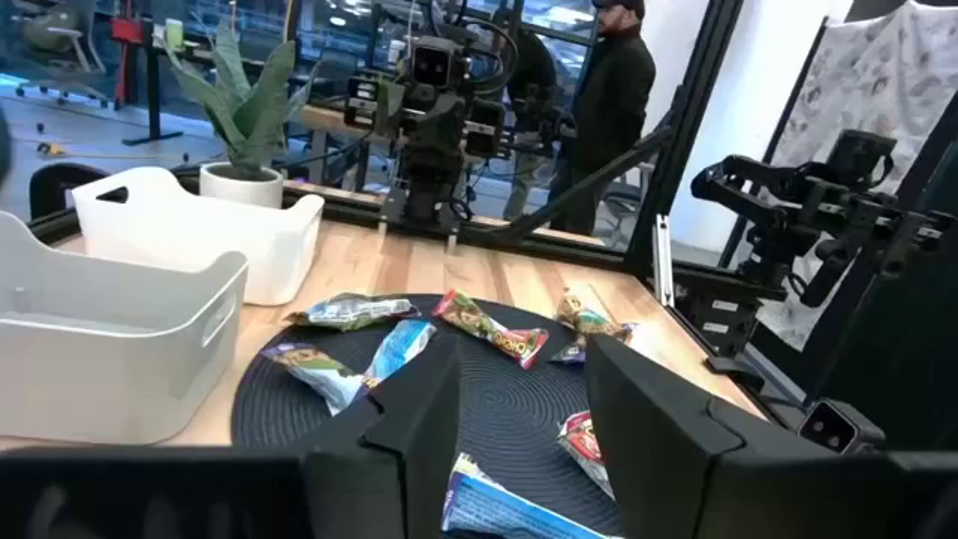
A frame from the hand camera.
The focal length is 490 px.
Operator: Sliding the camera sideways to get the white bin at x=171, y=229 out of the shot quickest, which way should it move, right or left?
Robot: Right.
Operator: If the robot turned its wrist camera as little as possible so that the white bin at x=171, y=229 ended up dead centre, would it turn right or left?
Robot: Left.
